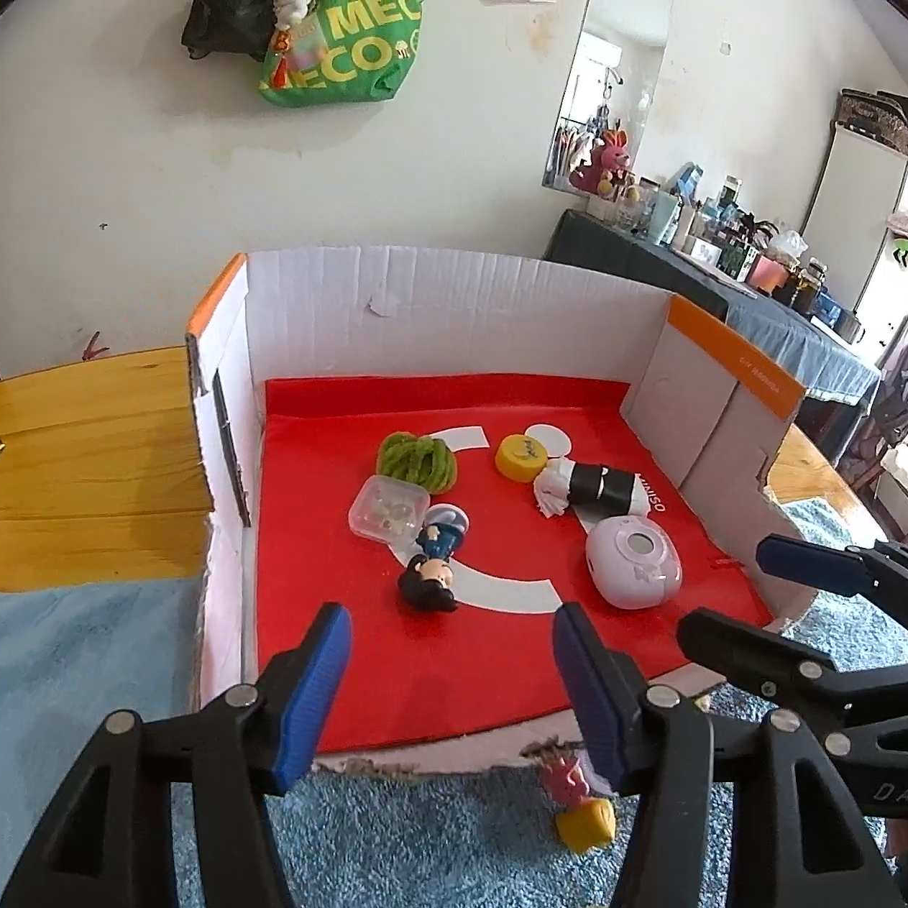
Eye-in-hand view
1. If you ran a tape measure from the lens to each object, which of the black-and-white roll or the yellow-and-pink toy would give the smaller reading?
the yellow-and-pink toy
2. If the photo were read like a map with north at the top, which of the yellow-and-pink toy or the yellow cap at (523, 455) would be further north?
the yellow cap
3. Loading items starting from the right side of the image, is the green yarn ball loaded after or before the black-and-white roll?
after
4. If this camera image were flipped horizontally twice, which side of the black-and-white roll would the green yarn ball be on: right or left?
left
